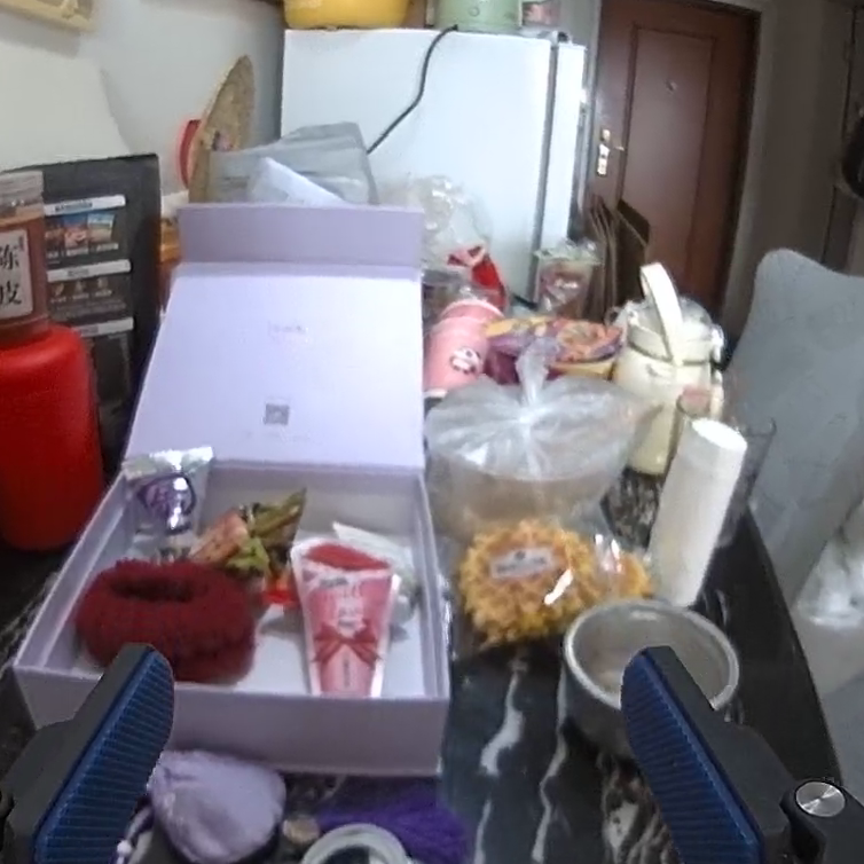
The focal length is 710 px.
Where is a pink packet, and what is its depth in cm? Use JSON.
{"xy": [345, 589], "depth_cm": 41.7}
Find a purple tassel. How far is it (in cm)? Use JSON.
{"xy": [409, 811], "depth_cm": 31.1}
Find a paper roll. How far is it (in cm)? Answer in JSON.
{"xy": [708, 460], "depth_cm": 42.7}
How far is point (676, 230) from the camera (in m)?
3.629
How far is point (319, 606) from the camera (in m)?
0.405
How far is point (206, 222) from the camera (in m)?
0.592
